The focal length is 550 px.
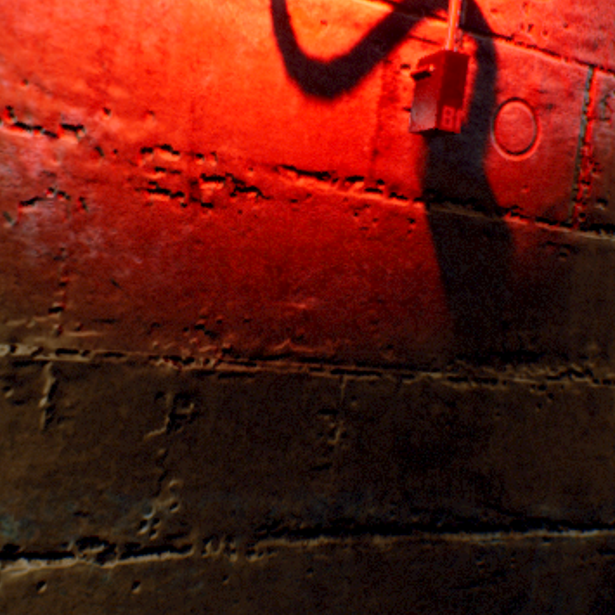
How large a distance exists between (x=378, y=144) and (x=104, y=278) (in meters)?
0.54

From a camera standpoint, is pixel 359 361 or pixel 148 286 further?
pixel 359 361

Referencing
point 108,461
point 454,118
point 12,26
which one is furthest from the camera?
point 454,118

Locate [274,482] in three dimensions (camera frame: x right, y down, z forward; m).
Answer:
(-0.07, 0.30, 1.04)

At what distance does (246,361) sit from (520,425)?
62 centimetres

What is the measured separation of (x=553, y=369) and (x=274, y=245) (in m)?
0.69

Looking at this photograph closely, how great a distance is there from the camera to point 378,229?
1040 millimetres

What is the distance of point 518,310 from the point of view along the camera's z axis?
1213mm

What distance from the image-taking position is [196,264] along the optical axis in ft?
2.97

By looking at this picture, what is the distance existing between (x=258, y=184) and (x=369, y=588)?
0.78 m

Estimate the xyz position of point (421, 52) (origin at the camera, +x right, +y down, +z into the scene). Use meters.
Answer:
(0.21, -0.48, 1.01)

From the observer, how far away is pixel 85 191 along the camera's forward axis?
2.65 feet

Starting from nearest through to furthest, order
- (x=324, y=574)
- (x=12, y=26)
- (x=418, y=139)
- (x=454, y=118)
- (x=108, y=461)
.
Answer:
1. (x=12, y=26)
2. (x=108, y=461)
3. (x=454, y=118)
4. (x=418, y=139)
5. (x=324, y=574)

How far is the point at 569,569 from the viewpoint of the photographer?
1.38 metres

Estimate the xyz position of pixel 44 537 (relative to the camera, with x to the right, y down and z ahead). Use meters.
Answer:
(-0.41, 0.35, 0.88)

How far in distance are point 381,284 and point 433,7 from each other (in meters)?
0.53

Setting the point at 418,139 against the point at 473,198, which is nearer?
the point at 418,139

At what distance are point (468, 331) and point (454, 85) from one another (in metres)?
0.48

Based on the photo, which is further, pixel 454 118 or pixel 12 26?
pixel 454 118

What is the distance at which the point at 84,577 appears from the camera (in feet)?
3.03

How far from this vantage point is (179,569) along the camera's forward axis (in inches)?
39.0

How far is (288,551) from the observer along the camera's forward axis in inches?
42.4

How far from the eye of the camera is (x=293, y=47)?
35.6 inches
